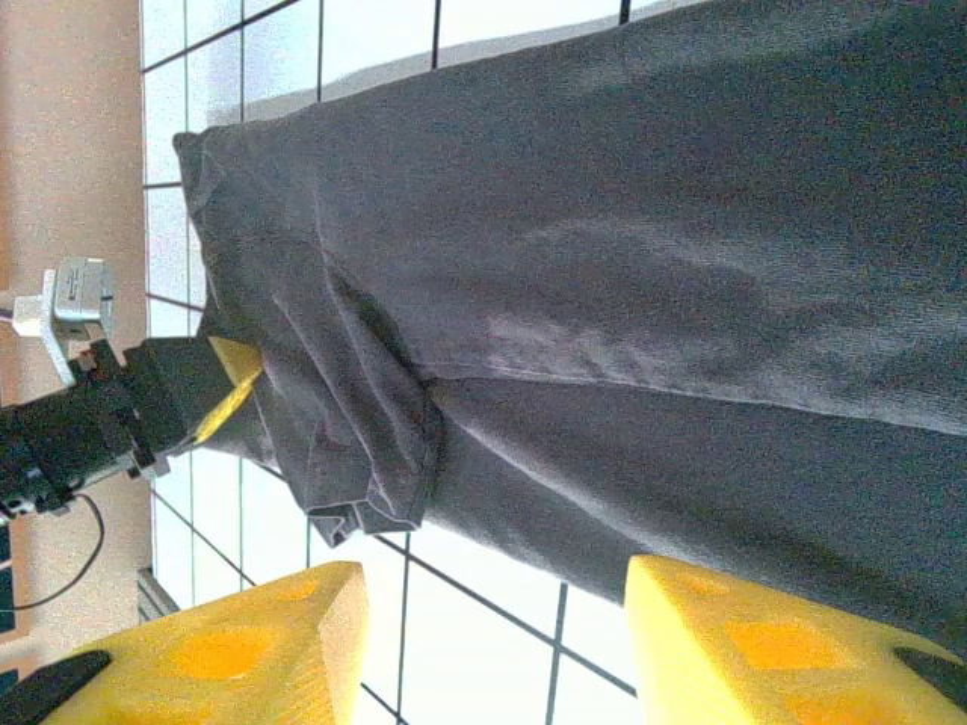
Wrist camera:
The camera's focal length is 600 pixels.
Question: lateral delta fingertips to the fabric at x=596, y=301
No need to be exact.
Answer: Should be 0.04 m to the right.

Question: What's the approach-axis offset to the fabric from the fingertips? No need to be exact.
Answer: 0.13 m in the pointing direction.

